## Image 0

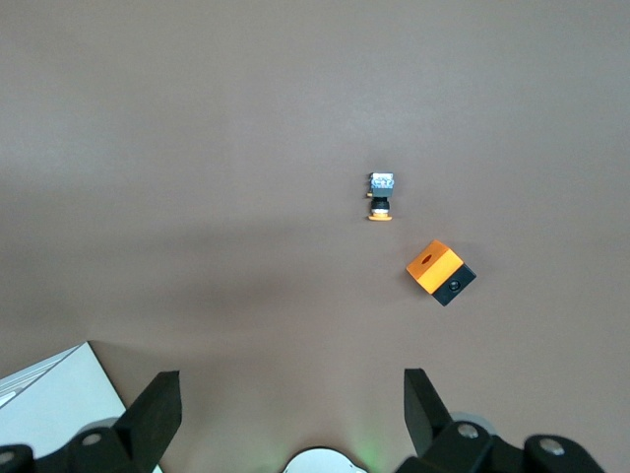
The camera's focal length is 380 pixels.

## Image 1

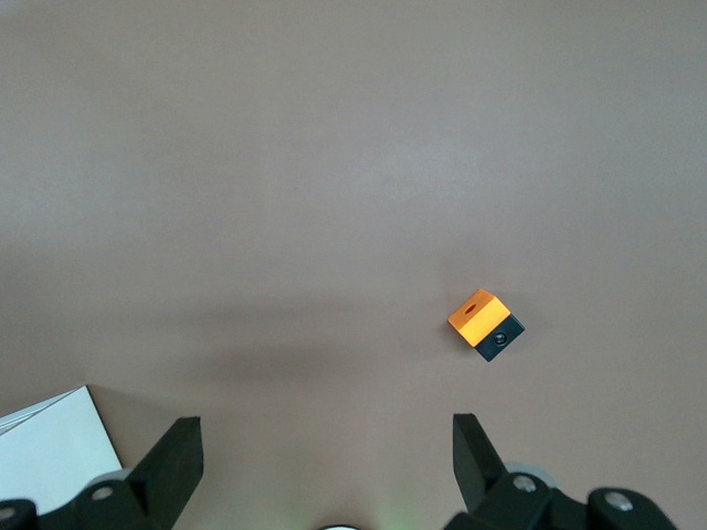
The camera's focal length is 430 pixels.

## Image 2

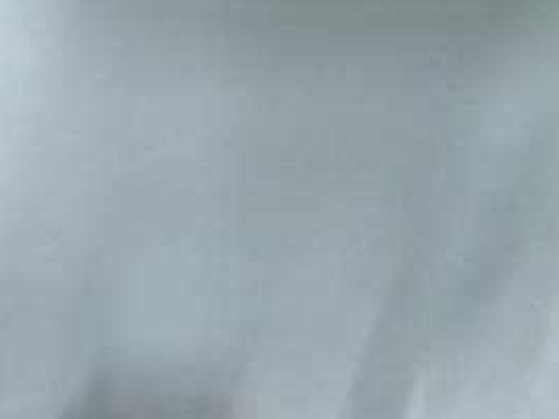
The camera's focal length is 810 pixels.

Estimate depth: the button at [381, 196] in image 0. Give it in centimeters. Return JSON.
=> {"value_cm": 61}
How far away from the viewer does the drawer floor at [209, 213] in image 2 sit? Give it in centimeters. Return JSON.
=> {"value_cm": 16}
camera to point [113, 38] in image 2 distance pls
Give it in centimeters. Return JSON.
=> {"value_cm": 15}
